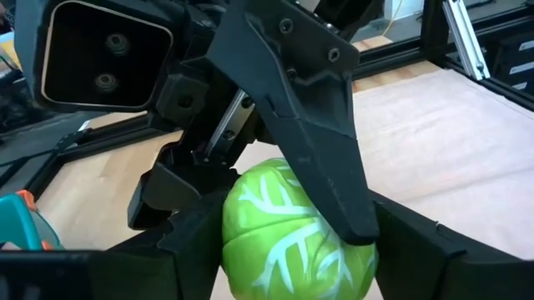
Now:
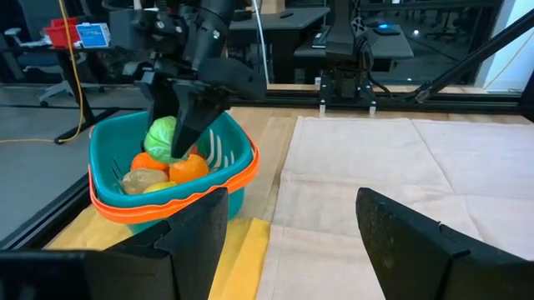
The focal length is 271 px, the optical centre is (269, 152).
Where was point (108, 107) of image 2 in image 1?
[14, 161]
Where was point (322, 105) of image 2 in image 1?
hidden
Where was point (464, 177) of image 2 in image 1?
[383, 174]
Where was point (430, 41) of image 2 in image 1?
out of view
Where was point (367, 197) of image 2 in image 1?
on the gripper
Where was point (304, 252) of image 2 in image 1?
out of view
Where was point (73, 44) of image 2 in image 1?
out of view
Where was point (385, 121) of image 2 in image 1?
hidden
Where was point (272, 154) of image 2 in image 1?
hidden
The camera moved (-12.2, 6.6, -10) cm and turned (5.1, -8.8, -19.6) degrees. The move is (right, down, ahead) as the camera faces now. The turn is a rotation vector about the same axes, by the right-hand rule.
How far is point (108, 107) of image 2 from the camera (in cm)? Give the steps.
In image 1: (14, 161)
Lens distortion: small
Corrected for the turn = (14, 161) rotated by (-5.1, 8.8, 19.6) degrees = (90, 113)
Disparity in x = 90 − 108 = -18 px
Pixels from centre = 90 − 269 = -179 px
Depth = (focal length × move right − pixels from centre × move ahead) ÷ disparity = (271 × (-12.2) − (-179) × (-10)) ÷ (-18) = (-3306.2 − 1790) ÷ (-18) = -5096.2 ÷ (-18) = 283.1 cm
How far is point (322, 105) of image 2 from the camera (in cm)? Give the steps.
In image 1: hidden, so can't triangulate
Depth ≈ 59.2 cm
